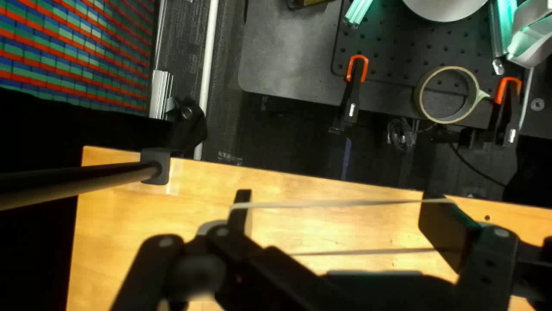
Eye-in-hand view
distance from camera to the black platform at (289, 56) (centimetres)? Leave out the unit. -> 49.4
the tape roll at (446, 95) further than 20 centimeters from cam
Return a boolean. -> true
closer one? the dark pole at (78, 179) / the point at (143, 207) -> dark pole at (78, 179)
